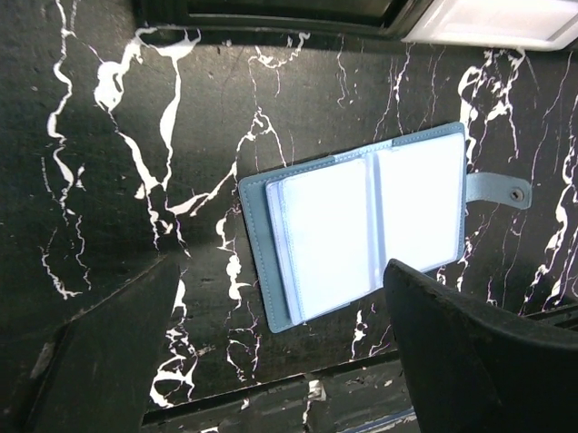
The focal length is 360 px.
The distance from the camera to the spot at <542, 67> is 10 inches.
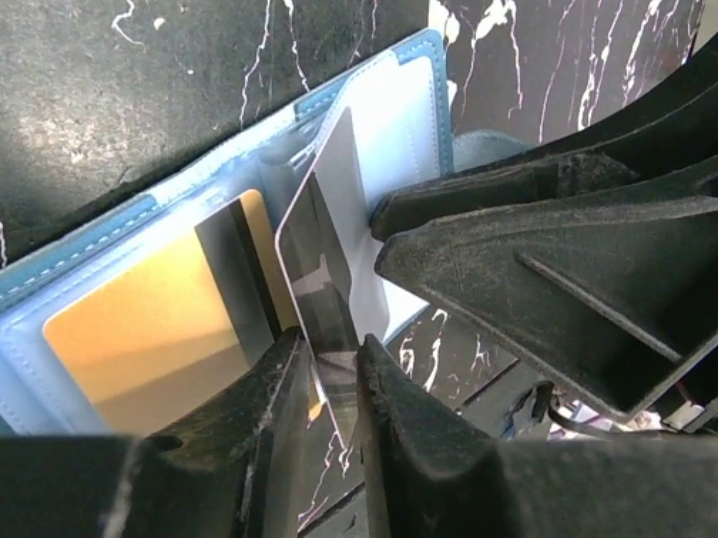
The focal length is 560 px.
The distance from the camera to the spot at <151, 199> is 4 inches.
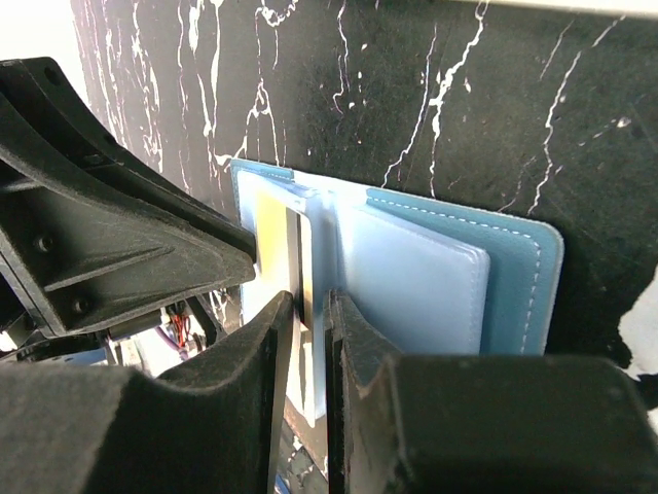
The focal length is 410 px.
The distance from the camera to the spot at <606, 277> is 3 inches.
